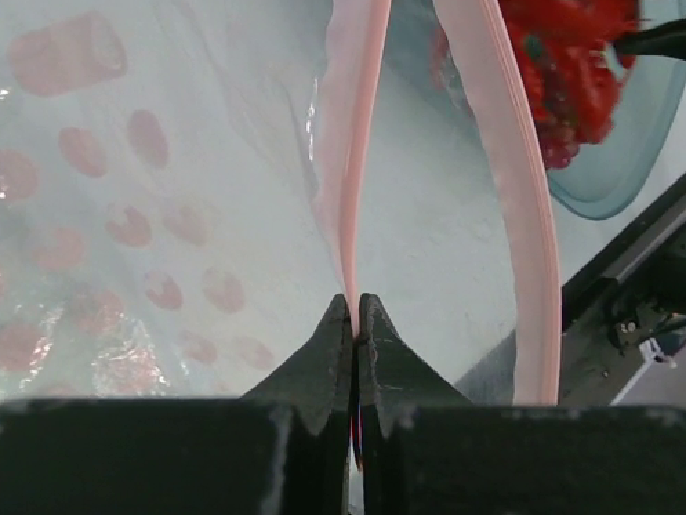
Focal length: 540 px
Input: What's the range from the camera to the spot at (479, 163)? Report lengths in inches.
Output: That's 17.4in.
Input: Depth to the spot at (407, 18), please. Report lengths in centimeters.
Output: Somewhere near 38.7cm.
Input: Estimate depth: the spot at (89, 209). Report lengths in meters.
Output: Close to 0.293m.
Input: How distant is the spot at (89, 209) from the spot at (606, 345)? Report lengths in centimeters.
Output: I'd say 50.8cm.
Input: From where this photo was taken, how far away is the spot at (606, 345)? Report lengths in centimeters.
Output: 56.0cm from the camera.
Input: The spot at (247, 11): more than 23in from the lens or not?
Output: No.
